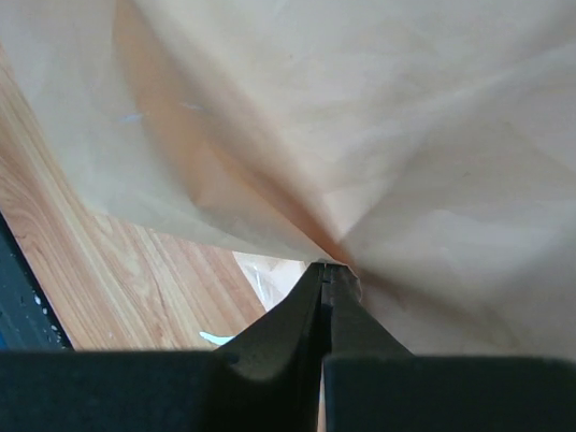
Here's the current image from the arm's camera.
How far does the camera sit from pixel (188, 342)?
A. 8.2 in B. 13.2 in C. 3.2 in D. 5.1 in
A

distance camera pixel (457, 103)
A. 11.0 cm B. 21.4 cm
A

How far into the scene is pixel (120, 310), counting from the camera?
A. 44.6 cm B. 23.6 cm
B

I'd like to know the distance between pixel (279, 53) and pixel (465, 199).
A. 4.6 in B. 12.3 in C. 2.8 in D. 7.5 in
C

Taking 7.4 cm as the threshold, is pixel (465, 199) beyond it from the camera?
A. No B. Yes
B

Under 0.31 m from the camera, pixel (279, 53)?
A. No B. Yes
B

